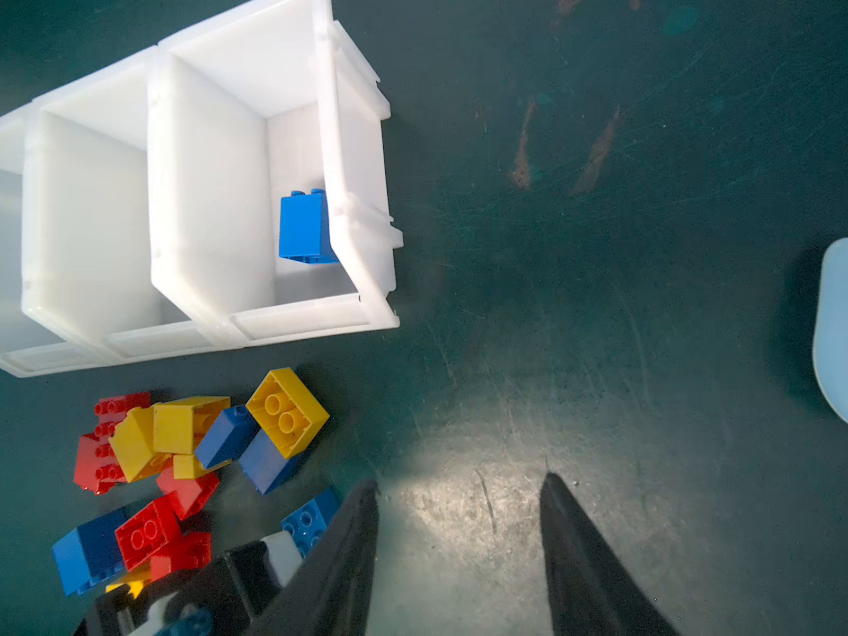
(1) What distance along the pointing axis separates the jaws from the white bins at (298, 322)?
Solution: Around 5.3 in to go.
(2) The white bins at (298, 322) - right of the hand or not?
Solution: no
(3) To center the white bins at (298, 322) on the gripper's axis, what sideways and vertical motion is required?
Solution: The gripper should go 3.7 in left and 1.1 in down.
